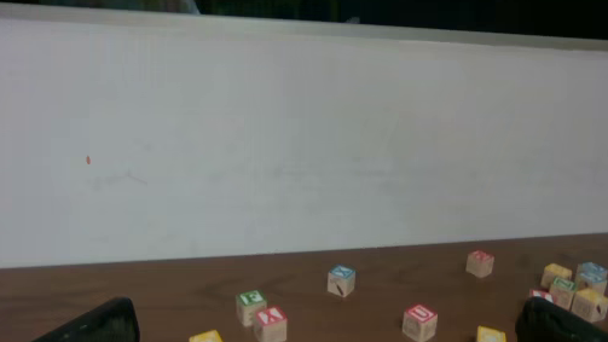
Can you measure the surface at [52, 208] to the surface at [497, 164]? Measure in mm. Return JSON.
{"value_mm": 739}
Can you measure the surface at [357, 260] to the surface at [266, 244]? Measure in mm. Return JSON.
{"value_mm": 156}
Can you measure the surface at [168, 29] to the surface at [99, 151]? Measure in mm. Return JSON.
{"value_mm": 204}
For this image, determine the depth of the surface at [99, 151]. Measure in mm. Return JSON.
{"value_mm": 590}
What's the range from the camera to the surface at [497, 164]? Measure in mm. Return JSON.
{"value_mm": 701}
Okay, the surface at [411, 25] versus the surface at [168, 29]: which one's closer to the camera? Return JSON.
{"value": "surface at [168, 29]"}
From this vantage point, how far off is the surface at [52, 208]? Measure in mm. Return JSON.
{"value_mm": 601}
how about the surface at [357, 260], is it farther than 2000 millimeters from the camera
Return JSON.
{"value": false}
